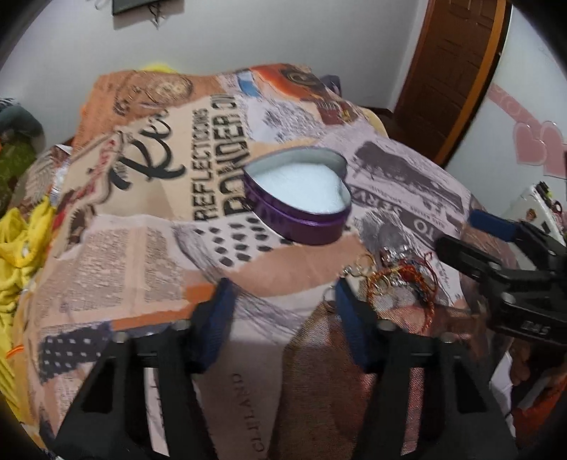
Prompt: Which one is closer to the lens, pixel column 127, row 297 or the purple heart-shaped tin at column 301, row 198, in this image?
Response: pixel column 127, row 297

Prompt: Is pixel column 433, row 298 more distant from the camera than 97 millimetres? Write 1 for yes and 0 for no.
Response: 1

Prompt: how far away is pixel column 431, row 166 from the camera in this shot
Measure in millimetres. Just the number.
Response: 282

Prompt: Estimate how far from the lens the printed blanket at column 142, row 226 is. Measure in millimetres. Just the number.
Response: 146

